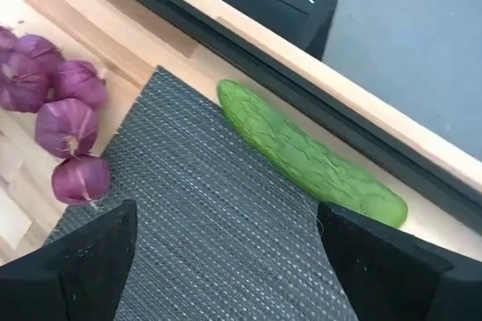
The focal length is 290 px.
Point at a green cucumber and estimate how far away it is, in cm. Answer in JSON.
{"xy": [305, 156], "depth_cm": 21.2}
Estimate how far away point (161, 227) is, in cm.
28.1
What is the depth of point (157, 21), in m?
0.290
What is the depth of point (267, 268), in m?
0.252
